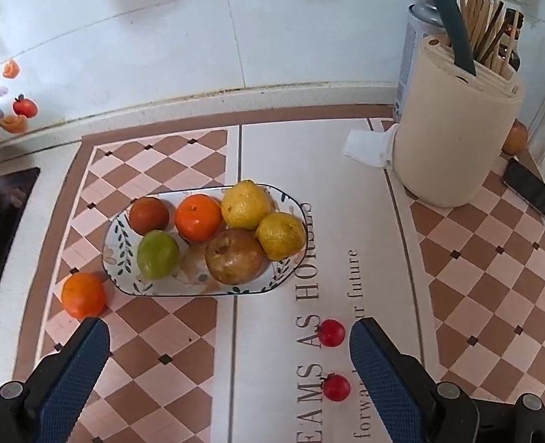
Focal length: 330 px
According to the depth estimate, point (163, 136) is 0.561 m from the camera.
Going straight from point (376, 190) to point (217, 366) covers 0.320 m.
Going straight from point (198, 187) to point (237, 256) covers 0.179 m.
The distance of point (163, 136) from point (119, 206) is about 0.158 m.
